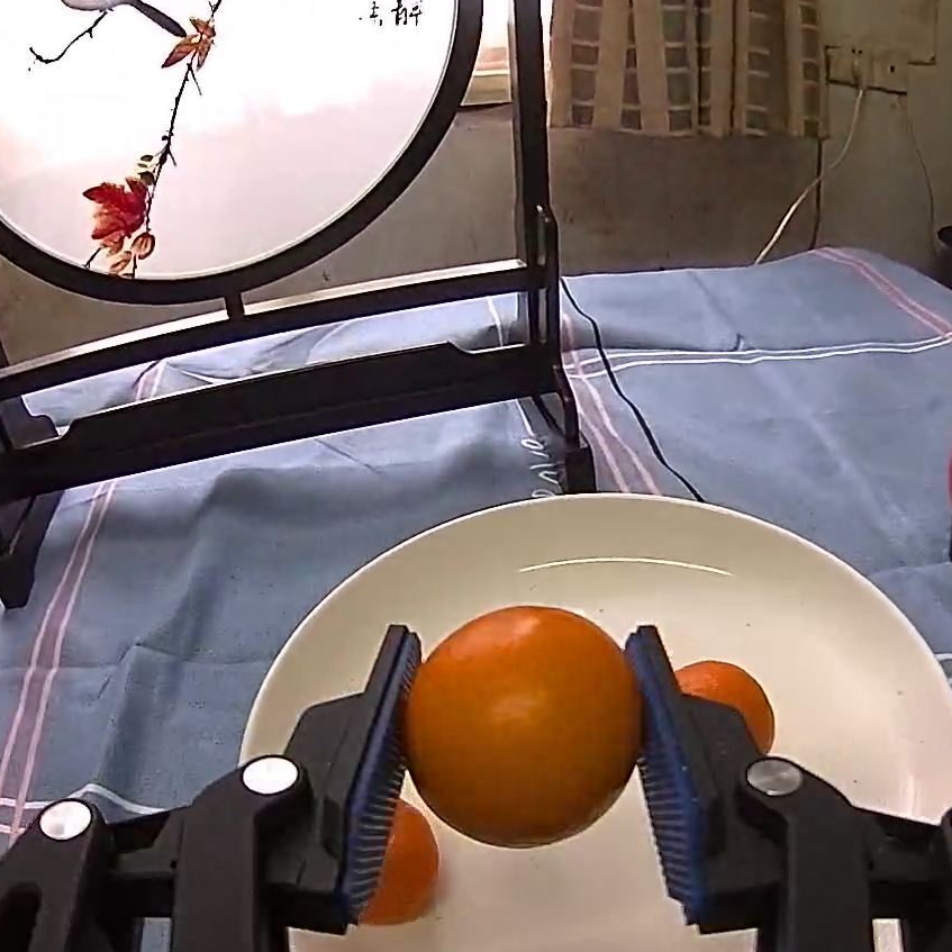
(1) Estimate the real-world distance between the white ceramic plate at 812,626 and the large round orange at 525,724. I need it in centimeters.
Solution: 21.8
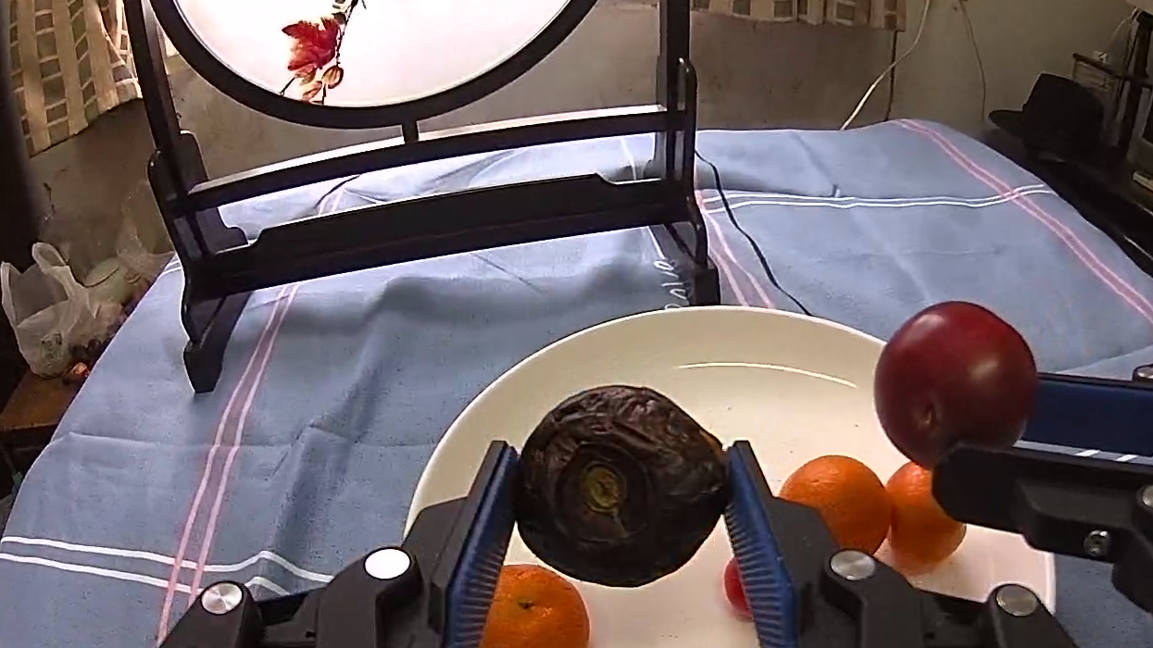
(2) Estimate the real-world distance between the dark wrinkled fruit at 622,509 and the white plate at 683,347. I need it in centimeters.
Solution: 18.7
